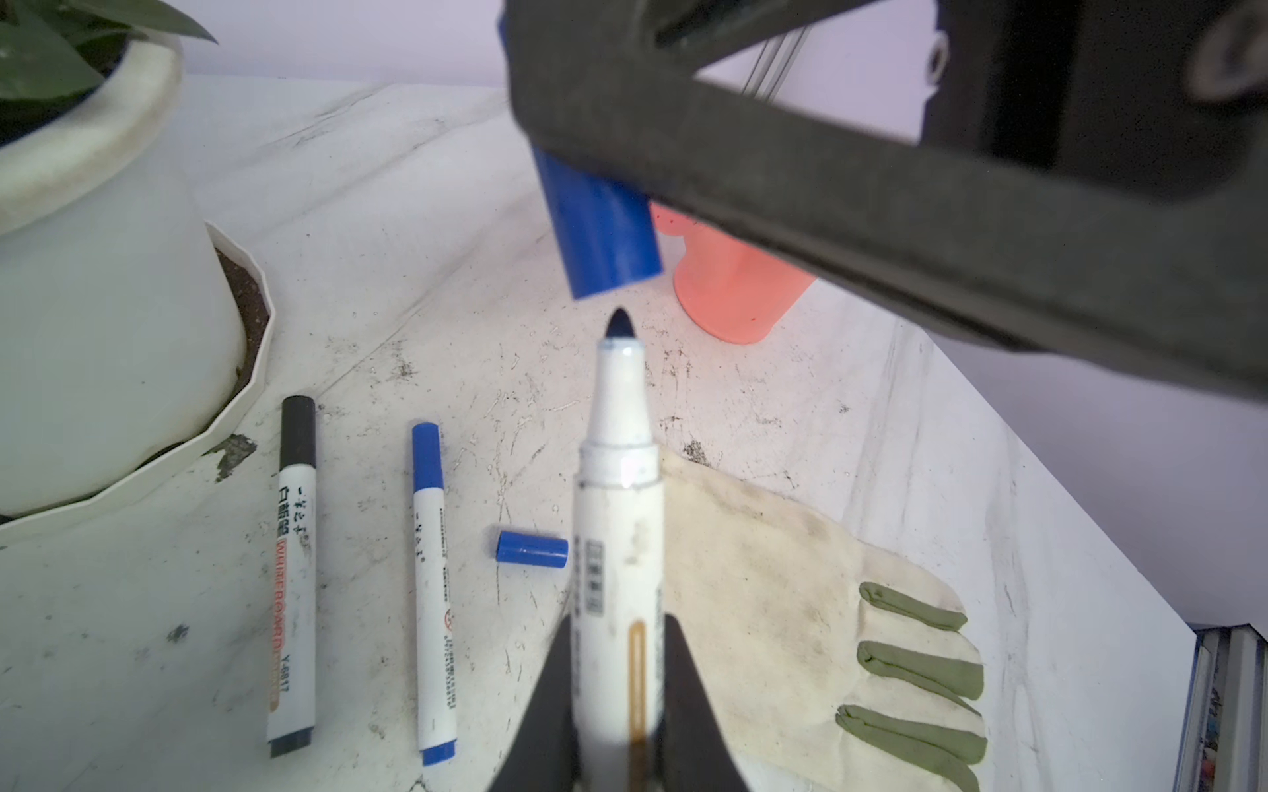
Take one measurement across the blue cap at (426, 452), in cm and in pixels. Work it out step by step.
Real size ≈ 3.2 cm
Endpoints: (424, 422), (429, 487)
Apparent size = √((429 − 424)² + (487 − 422)²) = 65 px
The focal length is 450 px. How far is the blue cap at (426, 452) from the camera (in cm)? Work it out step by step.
Depth = focal length × real size / apparent size = 450 × 3.2 / 65 = 22.2 cm
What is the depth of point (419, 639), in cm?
18.7
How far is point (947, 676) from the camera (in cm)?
26.7
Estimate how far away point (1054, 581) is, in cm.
35.2
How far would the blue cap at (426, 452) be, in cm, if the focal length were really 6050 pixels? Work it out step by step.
Depth = focal length × real size / apparent size = 6050 × 3.2 / 65 = 297.8 cm
